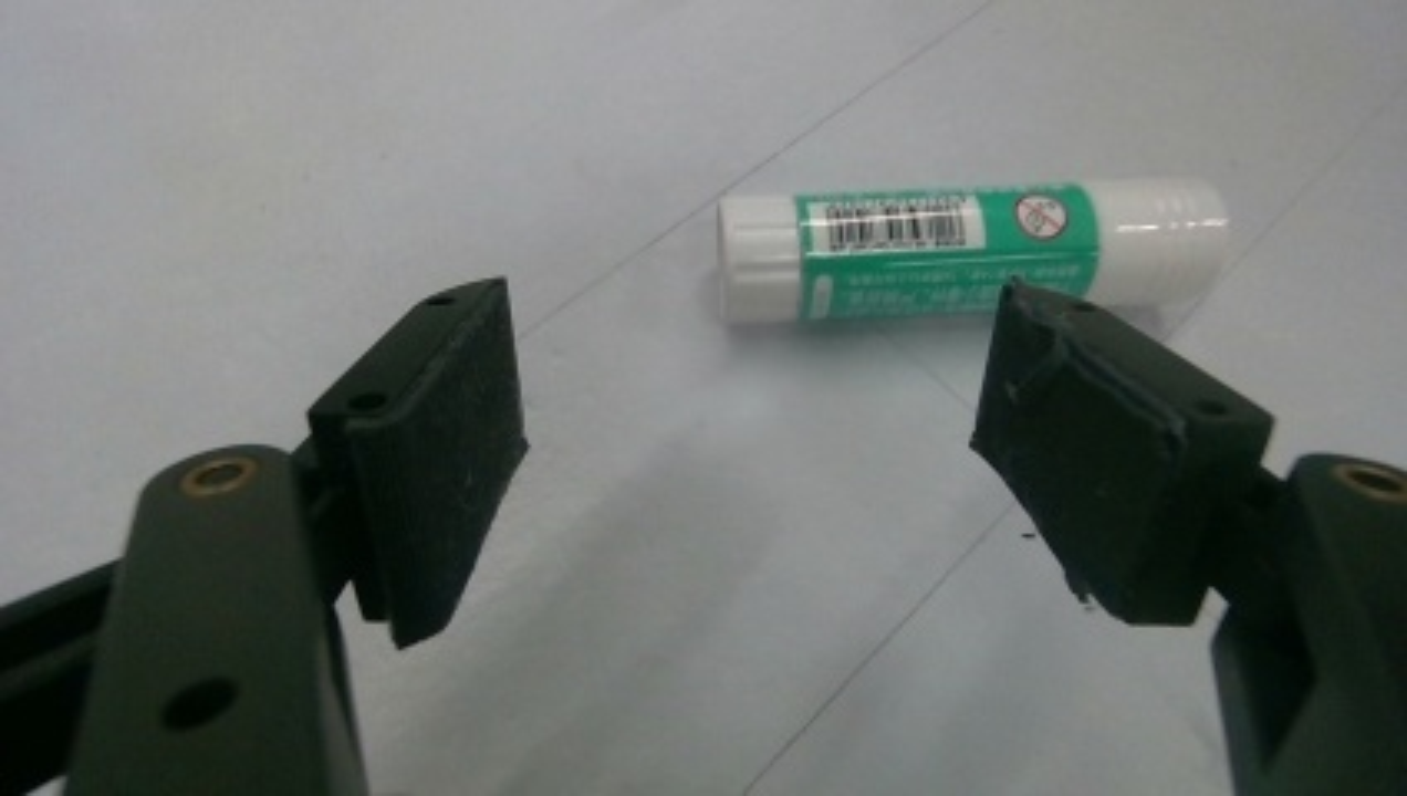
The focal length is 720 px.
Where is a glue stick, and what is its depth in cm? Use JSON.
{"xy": [877, 253], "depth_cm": 13.4}
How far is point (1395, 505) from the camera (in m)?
0.07
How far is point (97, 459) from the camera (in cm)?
14.0
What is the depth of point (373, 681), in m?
0.12
